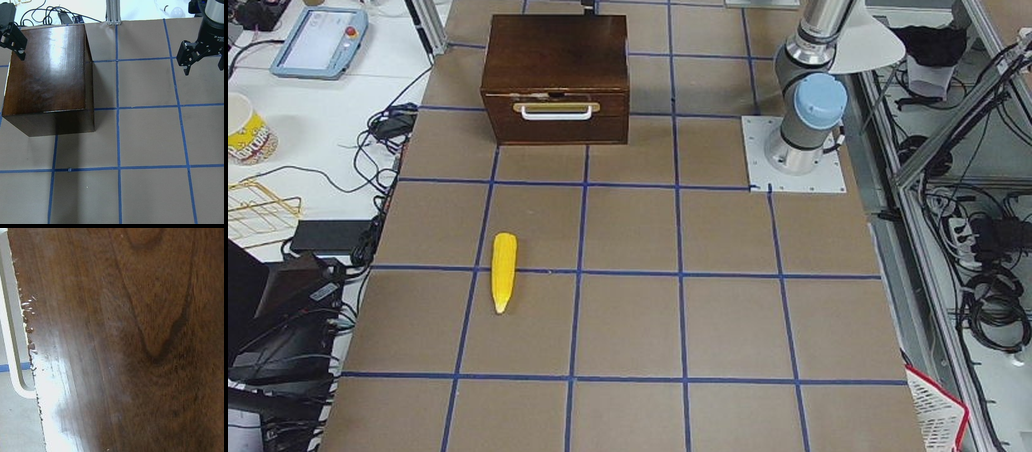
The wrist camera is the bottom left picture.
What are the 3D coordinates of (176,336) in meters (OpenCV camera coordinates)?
(0.053, -0.003, 0.299)

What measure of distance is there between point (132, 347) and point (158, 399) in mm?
48

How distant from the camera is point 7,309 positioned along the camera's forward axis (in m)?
0.365

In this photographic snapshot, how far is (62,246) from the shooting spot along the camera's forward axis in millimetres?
298

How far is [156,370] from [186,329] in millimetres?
42

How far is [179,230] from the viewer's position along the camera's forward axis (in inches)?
11.59

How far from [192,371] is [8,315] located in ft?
0.606

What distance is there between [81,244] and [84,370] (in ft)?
0.328

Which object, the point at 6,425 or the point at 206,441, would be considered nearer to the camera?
the point at 206,441

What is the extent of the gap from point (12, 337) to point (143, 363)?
140 mm

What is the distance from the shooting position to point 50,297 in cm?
30.1

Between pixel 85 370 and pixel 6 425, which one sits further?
pixel 6 425

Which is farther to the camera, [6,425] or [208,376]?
[6,425]

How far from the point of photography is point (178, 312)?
0.976ft

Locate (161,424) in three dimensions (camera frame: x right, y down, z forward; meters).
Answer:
(0.041, 0.070, 0.303)

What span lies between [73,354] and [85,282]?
5.8 centimetres

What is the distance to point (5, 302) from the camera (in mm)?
364

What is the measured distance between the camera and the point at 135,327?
0.299 m

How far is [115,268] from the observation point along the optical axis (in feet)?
0.976

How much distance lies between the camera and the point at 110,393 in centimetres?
30.3

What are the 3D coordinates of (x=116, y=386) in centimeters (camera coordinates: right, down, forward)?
(0.4, 3.8, 30.3)
